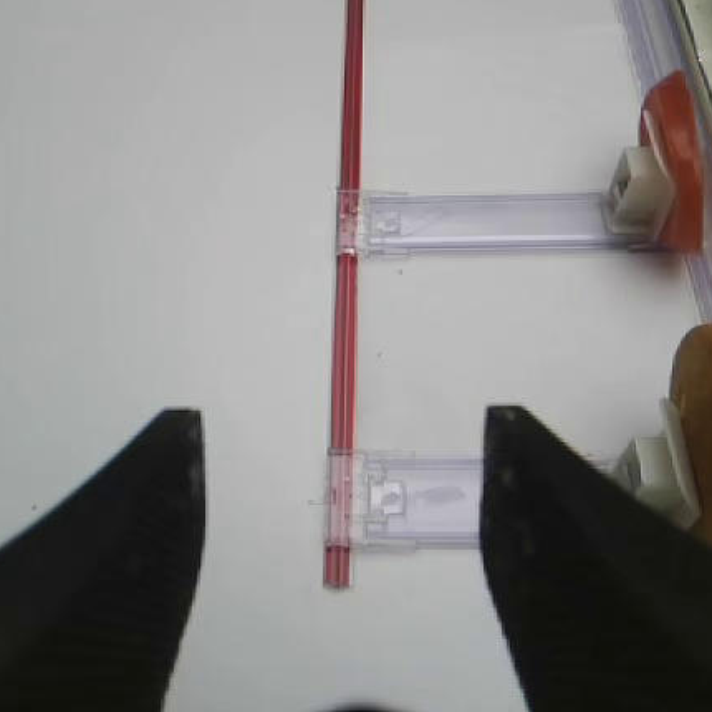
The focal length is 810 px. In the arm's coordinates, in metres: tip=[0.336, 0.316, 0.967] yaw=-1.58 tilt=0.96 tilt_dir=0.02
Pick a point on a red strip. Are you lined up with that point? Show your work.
Red strip: pixel (345, 323)
Where the gripper would land, going straight down: (364, 675)
Gap right in the picture: about -0.005 m
Gap up in the picture: about 0.148 m
Picture right, in the arm's axes = (cos(yaw), sin(yaw)) = (cos(-1.58), sin(-1.58)) = (-0.009, -1.000)
Picture up, in the arm's axes = (-sin(yaw), cos(yaw)) = (1.000, -0.009)
Move = gap right * picture right + gap up * picture up = -0.005 * (-0.009, -1.000) + 0.148 * (1.000, -0.009) = (0.148, 0.004) m
Goal = tip + move = (0.336, 0.316) + (0.148, 0.004) = (0.484, 0.320) m
Length of the move = sqrt(0.148^2 + 0.004^2) = 0.148 m
Lined up (within 0.02 m)? 0.148 >= 0.02, so no
